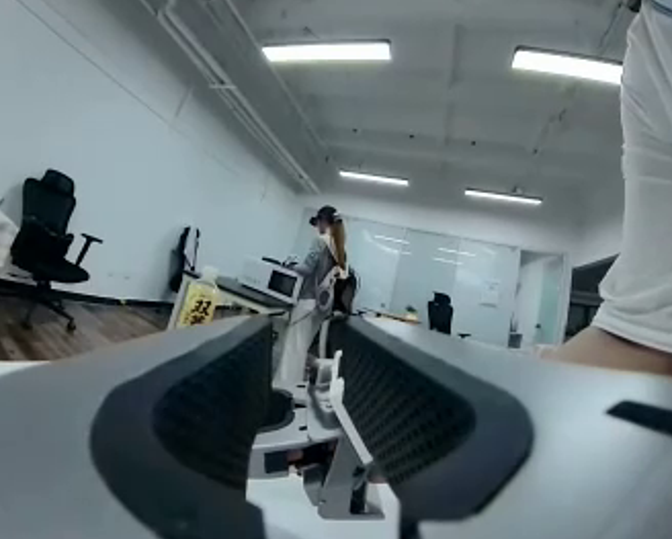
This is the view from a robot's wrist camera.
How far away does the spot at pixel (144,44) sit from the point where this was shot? 2.20 m
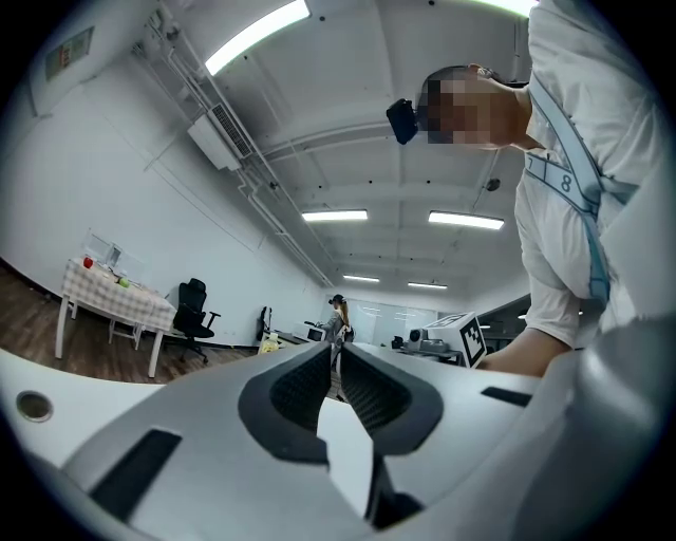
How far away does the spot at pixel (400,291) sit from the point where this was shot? 5.58 m
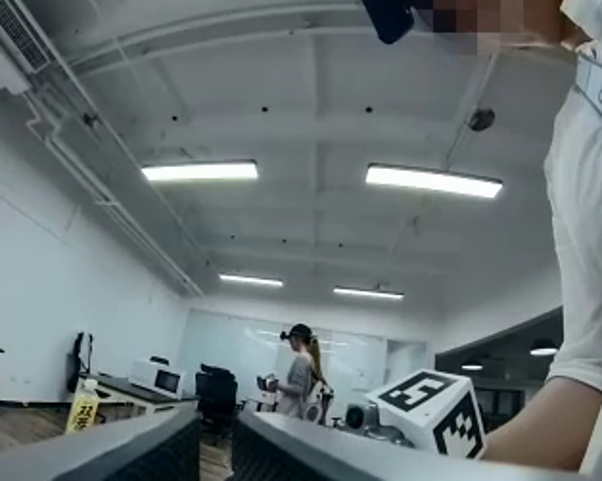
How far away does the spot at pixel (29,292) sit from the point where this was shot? 2.25 m
